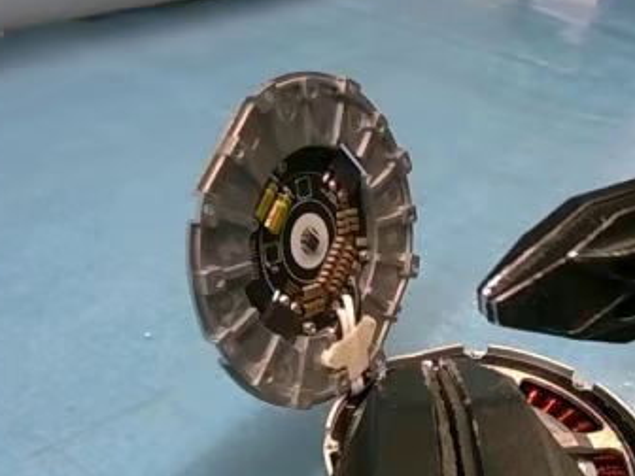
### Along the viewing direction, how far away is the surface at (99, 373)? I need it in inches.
10.4 in

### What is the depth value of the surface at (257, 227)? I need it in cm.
19.1 cm

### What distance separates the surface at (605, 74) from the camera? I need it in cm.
58.1 cm

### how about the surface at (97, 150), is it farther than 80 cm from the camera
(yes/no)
no

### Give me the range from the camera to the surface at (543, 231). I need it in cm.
14.3 cm

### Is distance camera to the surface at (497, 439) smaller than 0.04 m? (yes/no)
no

